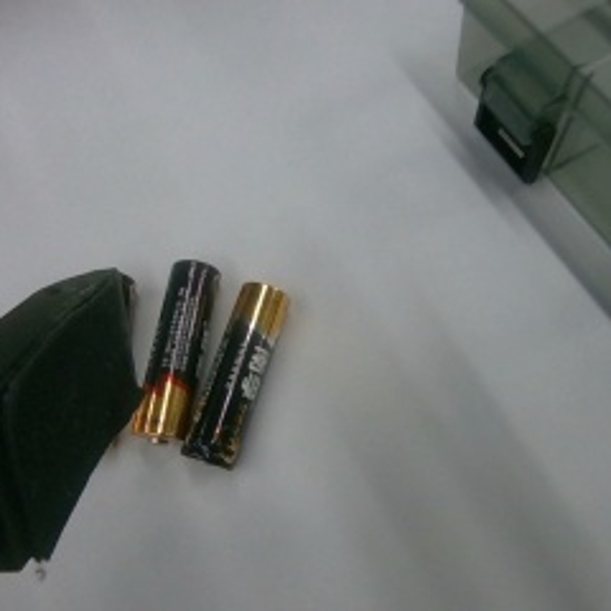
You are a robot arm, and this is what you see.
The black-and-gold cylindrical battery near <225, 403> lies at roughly 14 cm from the camera.
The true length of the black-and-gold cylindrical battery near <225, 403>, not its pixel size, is 5 cm.
